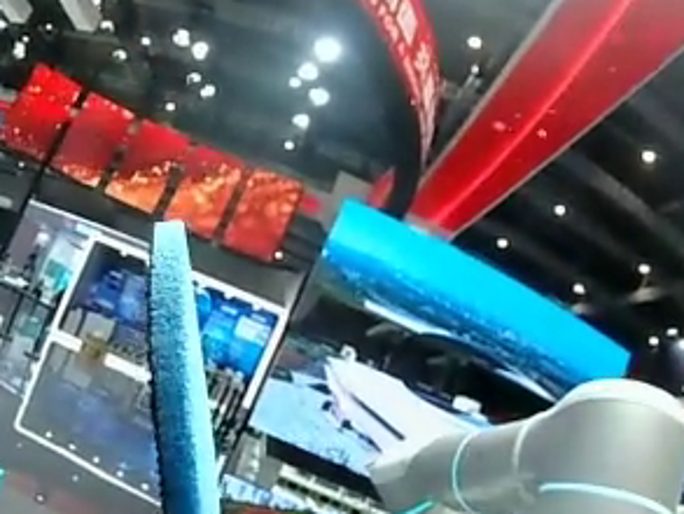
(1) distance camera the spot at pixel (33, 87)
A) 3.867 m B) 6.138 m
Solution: B
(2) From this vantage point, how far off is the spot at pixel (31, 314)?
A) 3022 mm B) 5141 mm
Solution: B
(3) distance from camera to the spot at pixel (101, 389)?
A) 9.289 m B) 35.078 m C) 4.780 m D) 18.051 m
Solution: C
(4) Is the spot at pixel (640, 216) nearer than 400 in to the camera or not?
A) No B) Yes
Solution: B
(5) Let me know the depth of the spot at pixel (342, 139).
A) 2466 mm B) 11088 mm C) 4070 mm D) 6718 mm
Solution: D
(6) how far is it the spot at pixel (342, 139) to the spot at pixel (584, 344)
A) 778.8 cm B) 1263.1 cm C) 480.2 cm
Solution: C
